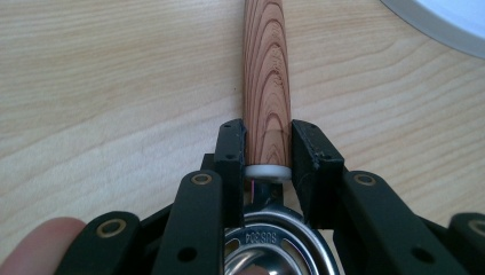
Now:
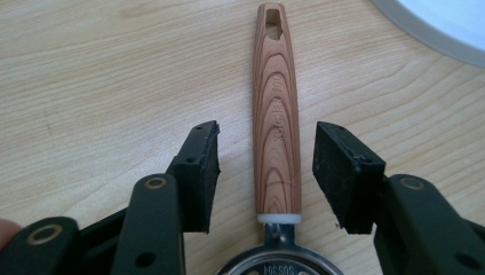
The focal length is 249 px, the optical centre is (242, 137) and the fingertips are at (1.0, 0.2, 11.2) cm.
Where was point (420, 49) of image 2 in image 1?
[408, 30]
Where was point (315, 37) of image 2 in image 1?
[302, 6]
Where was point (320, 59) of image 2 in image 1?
[308, 27]
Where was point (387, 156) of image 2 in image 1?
[373, 132]
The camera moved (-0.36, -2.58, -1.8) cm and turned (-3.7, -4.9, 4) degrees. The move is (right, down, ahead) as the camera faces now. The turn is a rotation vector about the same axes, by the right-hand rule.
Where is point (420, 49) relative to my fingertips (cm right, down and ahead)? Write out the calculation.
Match in image 1: (408, 30)
Lens distortion: small
With the camera's turn undone = (408, 30) rotated by (3.7, 4.9, -4) degrees = (438, -11)
Shift in y = -11 - 49 = -60 px
Pixels from centre = -11 - 137 = -148 px
Depth = (focal length · move down - pixels from centre · move ahead) / shift = (249 · (-2.58) - (-148) · (-1.8)) / (-60) = (-642.42 - 266.4) / (-60) = -908.82 / (-60) = 15.1 cm
Right of the camera = (x - centre x) · depth / focal length = (420 - 242) · 15.1 / 249 = 10.8 cm
Down from the camera = (y - centre y) · depth / focal length = (49 - 137) · 15.1 / 249 = -5.3 cm
Offset = (right, down, depth) - fingertips = (10.8, -5.3, 15.1) - (1.0, 0.2, 11.2) = (9.8, -5.5, 3.9) cm
Between the fingers? no
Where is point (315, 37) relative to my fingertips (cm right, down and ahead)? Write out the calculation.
Match in image 1: (302, 6)
Lens distortion: small
With the camera's turn undone = (302, 6) rotated by (3.7, 4.9, -4) degrees = (317, -24)
Shift in y = -24 - 37 = -61 px
Pixels from centre = -24 - 137 = -161 px
Depth = (focal length · move down - pixels from centre · move ahead) / shift = (249 · (-2.58) - (-161) · (-1.8)) / (-61) = (-642.42 - 289.8) / (-61) = -932.22 / (-61) = 15.3 cm
Right of the camera = (x - centre x) · depth / focal length = (315 - 242) · 15.3 / 249 = 4.5 cm
Down from the camera = (y - centre y) · depth / focal length = (37 - 137) · 15.3 / 249 = -6.1 cm
Offset = (right, down, depth) - fingertips = (4.5, -6.1, 15.3) - (1.0, 0.2, 11.2) = (3.5, -6.3, 4.1) cm
Between the fingers? no
